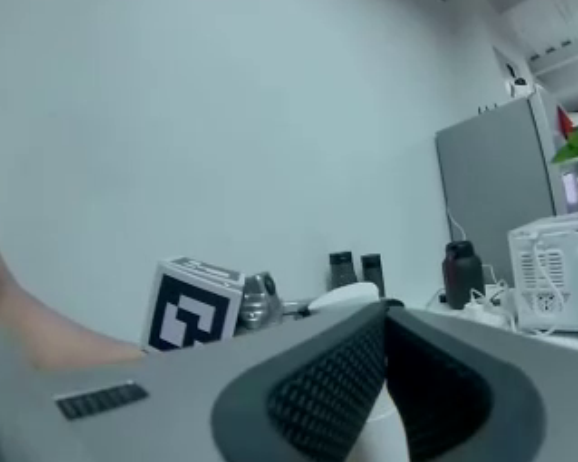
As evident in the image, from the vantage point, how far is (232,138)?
781 millimetres

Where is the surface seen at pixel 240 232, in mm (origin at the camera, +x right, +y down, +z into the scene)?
(-133, 6, 784)

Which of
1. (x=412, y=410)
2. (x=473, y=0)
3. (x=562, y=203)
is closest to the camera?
(x=412, y=410)

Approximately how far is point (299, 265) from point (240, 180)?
0.987 feet

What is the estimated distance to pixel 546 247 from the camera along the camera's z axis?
0.411m

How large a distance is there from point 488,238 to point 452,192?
0.268 meters

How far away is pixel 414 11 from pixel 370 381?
1.814m

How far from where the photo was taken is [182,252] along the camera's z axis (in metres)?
0.726

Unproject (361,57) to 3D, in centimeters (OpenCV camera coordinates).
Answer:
(27.0, -73.1, 97.7)

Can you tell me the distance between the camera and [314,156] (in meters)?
0.877

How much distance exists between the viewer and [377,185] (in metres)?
0.975

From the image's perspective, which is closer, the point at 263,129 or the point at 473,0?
the point at 263,129

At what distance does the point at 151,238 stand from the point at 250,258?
0.848ft

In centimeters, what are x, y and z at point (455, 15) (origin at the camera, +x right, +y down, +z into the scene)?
(108.0, -150.1, 127.8)

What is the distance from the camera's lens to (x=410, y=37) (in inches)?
43.96

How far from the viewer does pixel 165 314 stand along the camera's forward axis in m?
0.187

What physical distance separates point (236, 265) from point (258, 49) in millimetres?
679

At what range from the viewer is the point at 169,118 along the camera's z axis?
28.20 inches

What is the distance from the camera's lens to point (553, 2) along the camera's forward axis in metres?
1.062

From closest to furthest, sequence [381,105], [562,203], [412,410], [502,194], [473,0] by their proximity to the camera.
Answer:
[412,410] < [562,203] < [502,194] < [381,105] < [473,0]

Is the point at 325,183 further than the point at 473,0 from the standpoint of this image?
No

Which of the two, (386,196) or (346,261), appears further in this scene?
(386,196)

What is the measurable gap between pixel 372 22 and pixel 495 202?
1.018 meters
